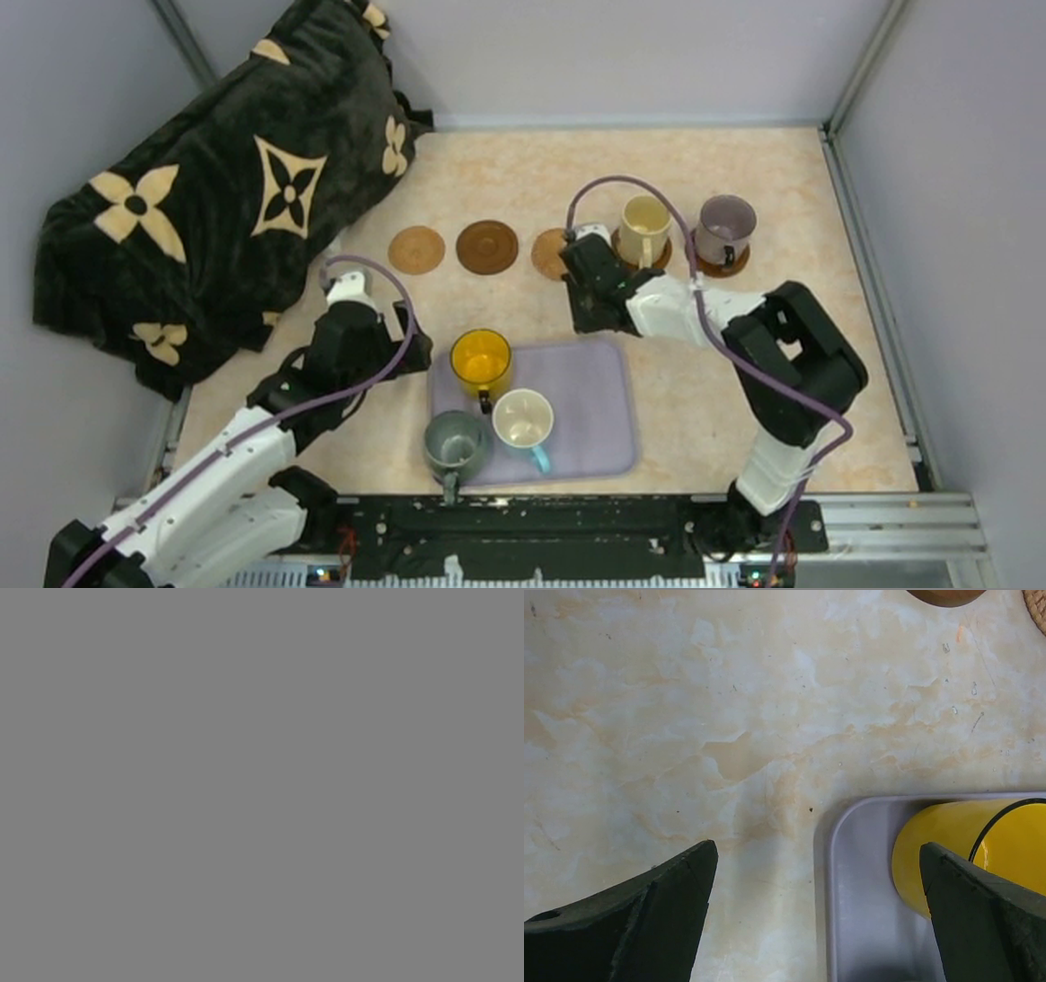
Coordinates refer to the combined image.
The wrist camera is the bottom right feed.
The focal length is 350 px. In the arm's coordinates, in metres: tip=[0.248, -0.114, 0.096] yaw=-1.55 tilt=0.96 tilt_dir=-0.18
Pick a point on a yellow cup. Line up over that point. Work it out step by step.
Yellow cup: at (1000, 850)
Spot straight below the gripper: (784, 843)
Error right in the picture ≈ 0.151 m
Error up in the picture ≈ -0.007 m
Picture right, in the arm's axes = (cos(yaw), sin(yaw)) = (cos(-1.55), sin(-1.55)) = (0.021, -1.000)
Picture up, in the arm's axes = (-sin(yaw), cos(yaw)) = (1.000, 0.021)
Move = error right × picture right + error up × picture up = 0.151 × (0.021, -1.000) + (-0.007) × (1.000, 0.021) = (-0.004, -0.151) m
Goal = tip + move = (0.248, -0.114) + (-0.004, -0.151) = (0.244, -0.265) m
Distance to move = √((-0.004)² + (-0.151)²) = 0.151 m
Lined up to begin with (within 0.02 m)? 0.151 ≥ 0.02, so no
